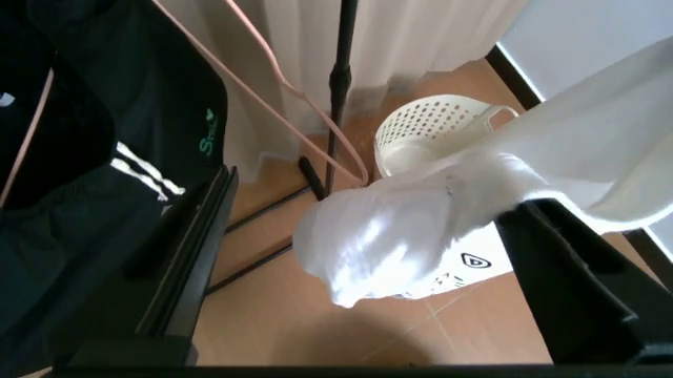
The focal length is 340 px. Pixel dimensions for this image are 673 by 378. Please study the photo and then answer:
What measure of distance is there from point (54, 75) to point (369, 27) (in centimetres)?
77.0

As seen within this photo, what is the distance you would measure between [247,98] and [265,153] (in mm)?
407

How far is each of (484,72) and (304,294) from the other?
1250mm

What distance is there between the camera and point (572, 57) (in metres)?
1.217

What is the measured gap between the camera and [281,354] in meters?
1.161

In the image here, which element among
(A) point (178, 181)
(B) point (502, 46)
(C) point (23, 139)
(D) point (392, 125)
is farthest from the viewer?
(B) point (502, 46)

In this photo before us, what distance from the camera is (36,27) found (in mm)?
315

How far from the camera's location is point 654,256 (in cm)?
126.3

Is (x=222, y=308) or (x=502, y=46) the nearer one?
(x=222, y=308)

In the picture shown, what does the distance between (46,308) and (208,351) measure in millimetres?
916

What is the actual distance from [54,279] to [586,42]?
1.502 m

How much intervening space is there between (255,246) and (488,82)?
1.241 meters

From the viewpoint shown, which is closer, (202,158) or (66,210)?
(66,210)

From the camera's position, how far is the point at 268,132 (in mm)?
1188

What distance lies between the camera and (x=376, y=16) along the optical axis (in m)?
0.899

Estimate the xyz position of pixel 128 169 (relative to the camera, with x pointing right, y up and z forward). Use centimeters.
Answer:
(-24.2, 2.3, 40.3)

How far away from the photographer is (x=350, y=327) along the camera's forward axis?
1.197 m

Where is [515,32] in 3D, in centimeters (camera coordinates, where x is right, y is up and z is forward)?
(72.8, 63.5, 138.0)

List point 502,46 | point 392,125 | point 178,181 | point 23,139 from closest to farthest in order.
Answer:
1. point 23,139
2. point 178,181
3. point 392,125
4. point 502,46

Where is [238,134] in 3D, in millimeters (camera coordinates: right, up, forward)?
(-300, 170, 1073)

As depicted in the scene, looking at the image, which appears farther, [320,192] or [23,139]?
[320,192]

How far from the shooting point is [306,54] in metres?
0.955

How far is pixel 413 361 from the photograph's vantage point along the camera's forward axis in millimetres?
1154
